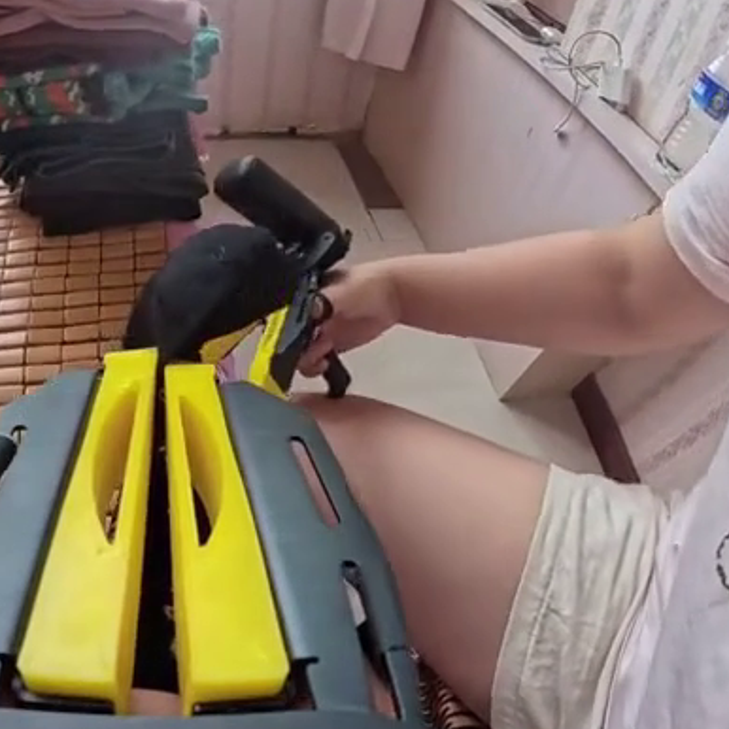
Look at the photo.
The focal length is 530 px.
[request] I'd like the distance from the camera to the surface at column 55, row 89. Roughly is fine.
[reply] 0.42 m.
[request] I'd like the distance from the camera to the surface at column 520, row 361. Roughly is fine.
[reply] 0.92 m.
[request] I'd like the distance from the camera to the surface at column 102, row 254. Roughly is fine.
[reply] 0.52 m.
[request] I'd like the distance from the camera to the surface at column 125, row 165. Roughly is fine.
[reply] 0.51 m.
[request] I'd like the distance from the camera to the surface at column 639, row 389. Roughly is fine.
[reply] 0.88 m.
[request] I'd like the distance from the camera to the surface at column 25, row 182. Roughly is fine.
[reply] 0.49 m.
